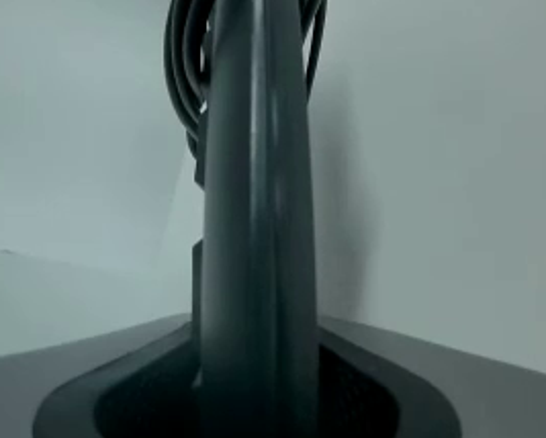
Q1. depth from camera for pixel column 522, row 5
No need to be exact. Tell me briefly.
A1. Pixel column 522, row 5 appears at a camera distance of 10 cm.

Q2. Looking at this photo, what's the depth of pixel column 133, row 136? No need to be exact. Tell me briefly.
A2. Pixel column 133, row 136 lies at roughly 54 cm from the camera.

Q3. Camera-to-pixel column 11, row 191 range? No need to be exact. Tell me briefly.
A3. Looking through the camera, pixel column 11, row 191 is about 37 cm away.

